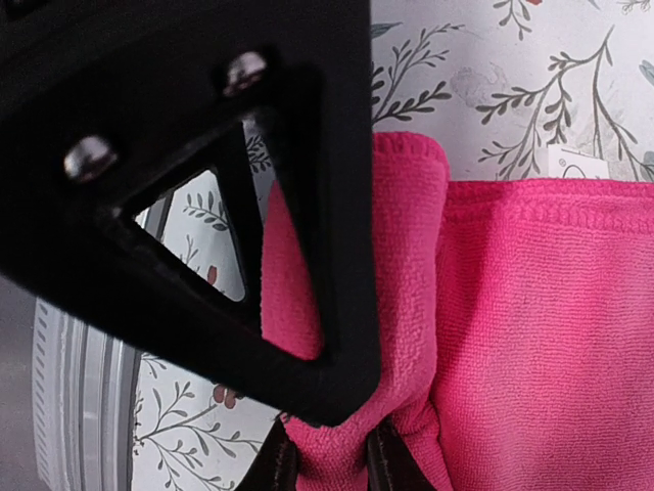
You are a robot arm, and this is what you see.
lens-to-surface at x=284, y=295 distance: 73 millimetres
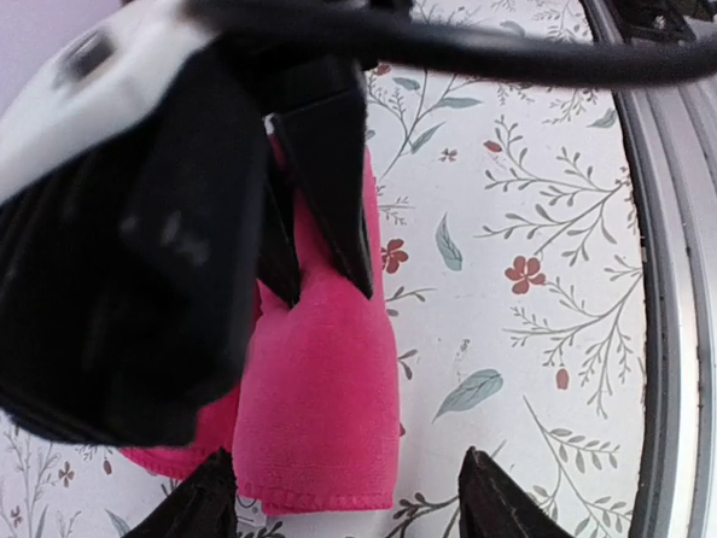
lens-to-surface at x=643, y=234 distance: 166 millimetres
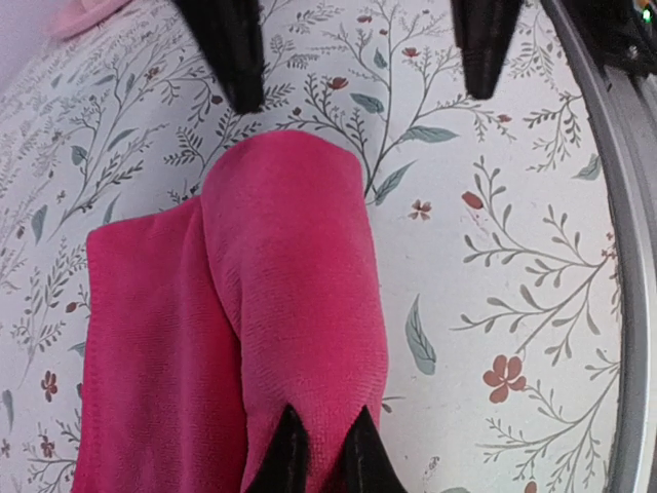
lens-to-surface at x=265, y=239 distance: 95 millimetres
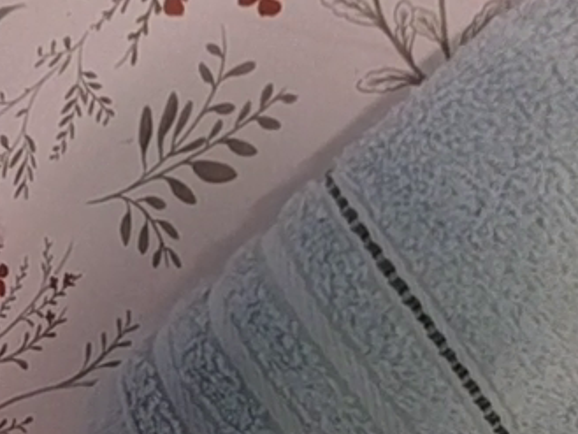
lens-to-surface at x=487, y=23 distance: 123 millimetres
